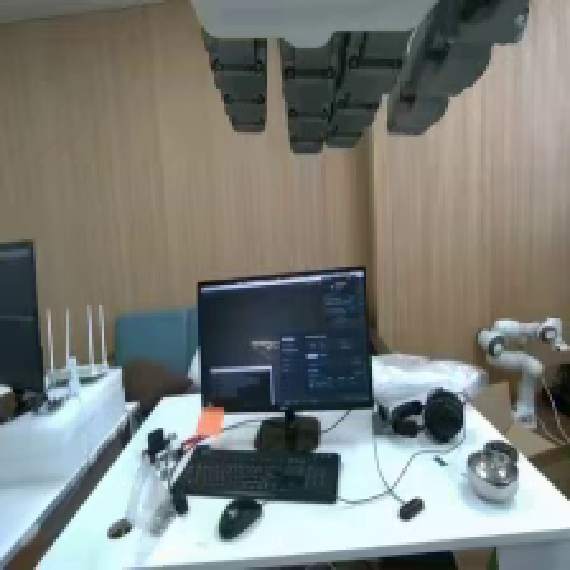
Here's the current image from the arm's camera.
The longest visible dimension of the monitor at (x=288, y=344) is 52.3 centimeters.
The metal bowl at (x=494, y=477) is roughly 10.6 centimeters across.
The metal bowl at (x=494, y=477) and the monitor at (x=288, y=344) are 59.3 centimeters apart.
